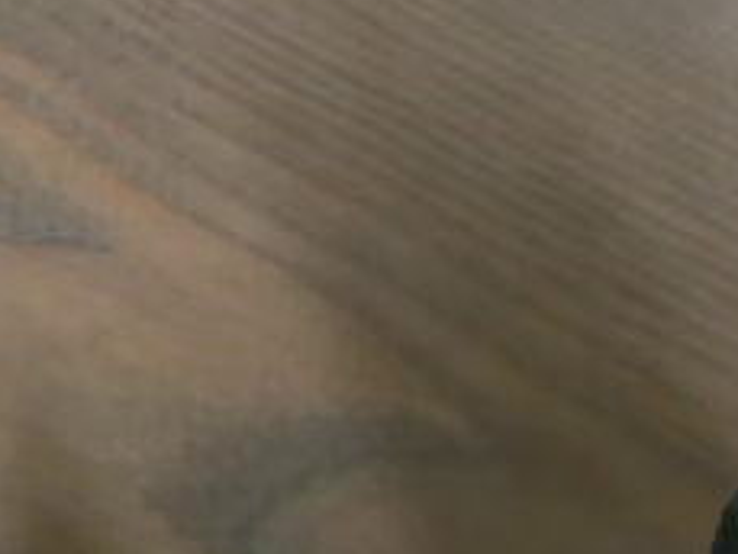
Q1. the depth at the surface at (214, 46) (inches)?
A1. 8.3

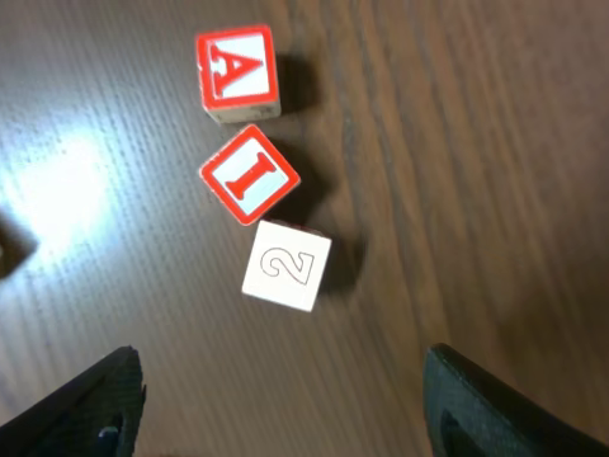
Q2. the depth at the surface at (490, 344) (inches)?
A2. 7.8

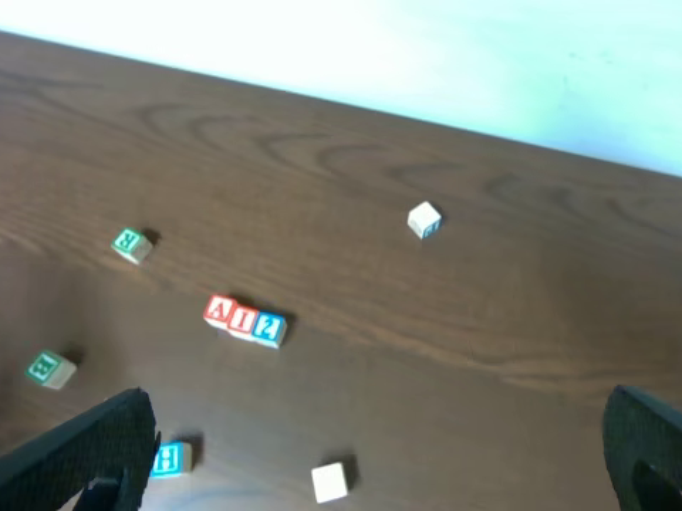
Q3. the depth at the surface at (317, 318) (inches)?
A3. 22.1

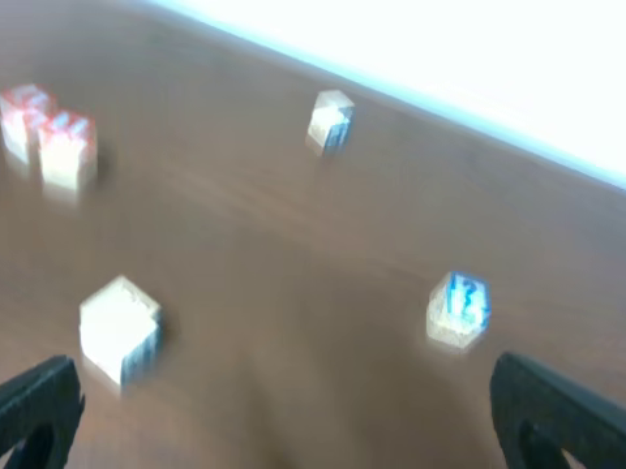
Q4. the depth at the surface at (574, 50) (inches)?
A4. 21.4

